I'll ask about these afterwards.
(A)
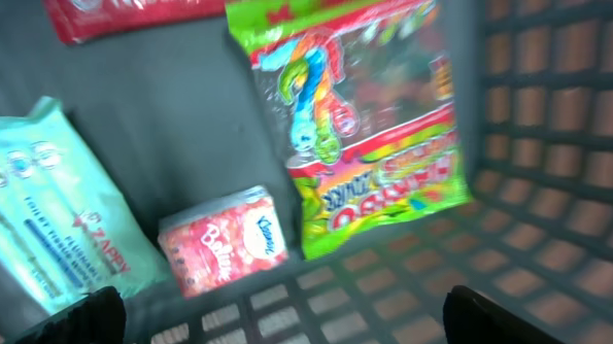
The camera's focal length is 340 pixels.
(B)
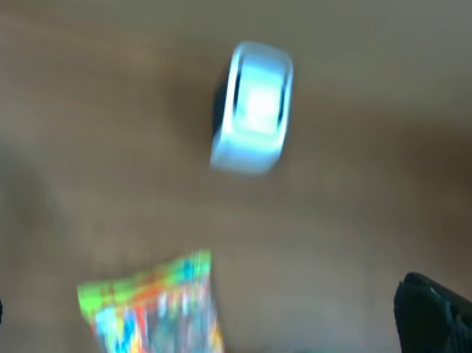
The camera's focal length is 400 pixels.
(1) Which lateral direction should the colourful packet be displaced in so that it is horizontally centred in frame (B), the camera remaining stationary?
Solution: right
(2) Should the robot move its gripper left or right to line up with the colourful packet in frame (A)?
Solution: left
